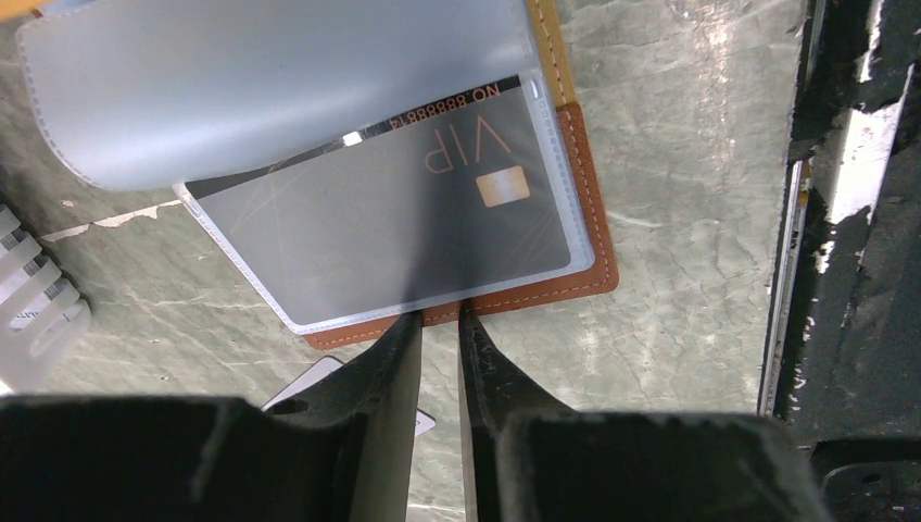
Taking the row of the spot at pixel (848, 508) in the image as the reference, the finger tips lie above it.
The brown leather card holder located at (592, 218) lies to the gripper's right.
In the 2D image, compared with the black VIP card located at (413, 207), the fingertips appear lower.
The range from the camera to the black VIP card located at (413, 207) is 0.115 metres.
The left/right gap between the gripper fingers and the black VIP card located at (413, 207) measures 0.005 metres left.
